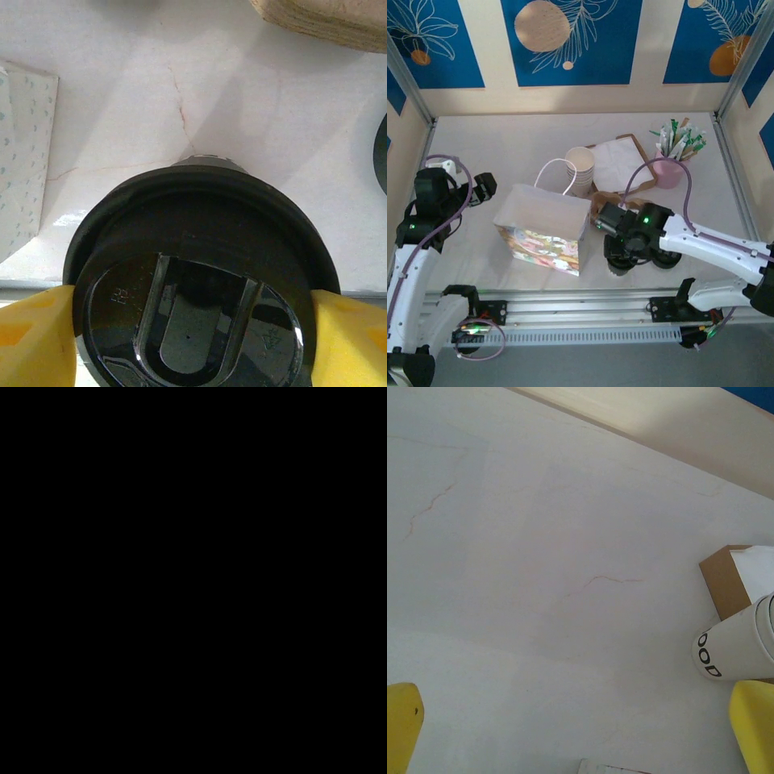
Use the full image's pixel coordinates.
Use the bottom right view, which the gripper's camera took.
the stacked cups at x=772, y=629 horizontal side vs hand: right
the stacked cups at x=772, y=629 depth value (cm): 29.9
